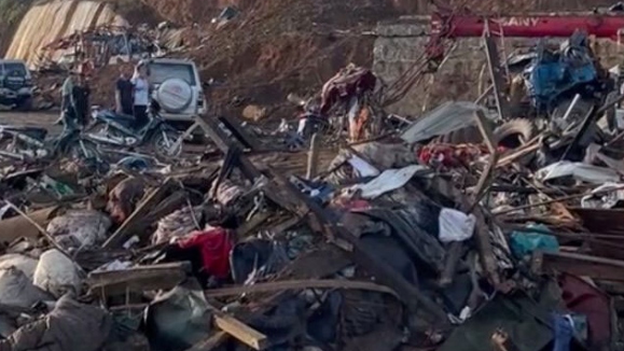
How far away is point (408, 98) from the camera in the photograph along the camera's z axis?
29073 millimetres

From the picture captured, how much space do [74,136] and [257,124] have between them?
1199 centimetres

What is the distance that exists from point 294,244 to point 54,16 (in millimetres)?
52545

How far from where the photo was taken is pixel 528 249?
962 cm

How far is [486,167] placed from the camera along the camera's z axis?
441 inches

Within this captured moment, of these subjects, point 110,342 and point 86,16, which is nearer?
point 110,342

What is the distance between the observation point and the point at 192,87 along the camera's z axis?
84.0 feet

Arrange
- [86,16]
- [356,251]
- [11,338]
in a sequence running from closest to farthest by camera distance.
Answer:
[11,338] → [356,251] → [86,16]

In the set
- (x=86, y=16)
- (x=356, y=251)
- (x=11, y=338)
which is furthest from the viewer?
(x=86, y=16)

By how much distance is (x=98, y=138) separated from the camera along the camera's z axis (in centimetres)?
1905

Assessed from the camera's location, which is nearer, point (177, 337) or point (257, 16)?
point (177, 337)

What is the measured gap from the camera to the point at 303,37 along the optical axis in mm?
34204

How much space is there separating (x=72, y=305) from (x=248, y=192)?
232 cm

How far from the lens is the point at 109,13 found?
5380cm

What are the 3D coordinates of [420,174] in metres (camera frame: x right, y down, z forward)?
(0.84, 0.00, 10.03)

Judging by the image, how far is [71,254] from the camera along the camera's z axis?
9.38 meters

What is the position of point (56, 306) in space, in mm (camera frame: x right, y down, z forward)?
(-1534, 787, 7690)

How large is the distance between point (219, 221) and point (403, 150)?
2288mm

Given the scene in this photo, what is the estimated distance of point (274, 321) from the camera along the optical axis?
8020 mm

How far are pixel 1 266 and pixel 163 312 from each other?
1490mm

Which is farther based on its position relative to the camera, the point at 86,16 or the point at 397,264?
the point at 86,16

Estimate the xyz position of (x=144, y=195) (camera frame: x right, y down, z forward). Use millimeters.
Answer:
(-1362, 163, 10454)

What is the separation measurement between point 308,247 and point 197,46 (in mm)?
30585
